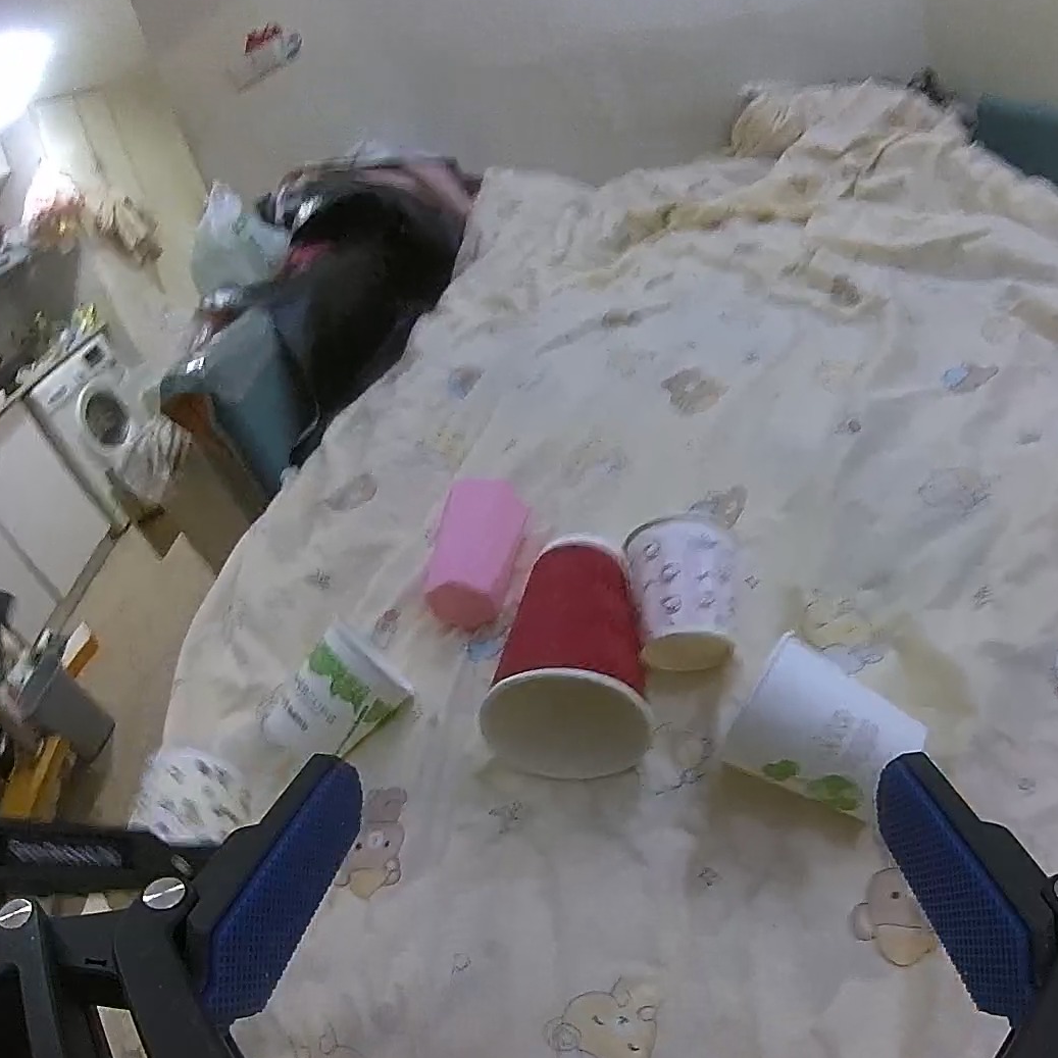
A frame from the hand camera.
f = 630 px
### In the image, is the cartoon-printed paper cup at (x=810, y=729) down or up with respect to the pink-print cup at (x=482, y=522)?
down

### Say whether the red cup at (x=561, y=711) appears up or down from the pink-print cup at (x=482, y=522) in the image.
down

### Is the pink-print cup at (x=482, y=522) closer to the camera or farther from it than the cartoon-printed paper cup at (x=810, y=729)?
farther

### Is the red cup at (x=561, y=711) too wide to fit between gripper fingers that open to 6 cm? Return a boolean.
true

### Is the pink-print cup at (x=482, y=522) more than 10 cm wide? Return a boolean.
false

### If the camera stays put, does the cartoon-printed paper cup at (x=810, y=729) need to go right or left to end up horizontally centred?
left

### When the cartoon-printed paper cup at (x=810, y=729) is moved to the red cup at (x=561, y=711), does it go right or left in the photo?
left

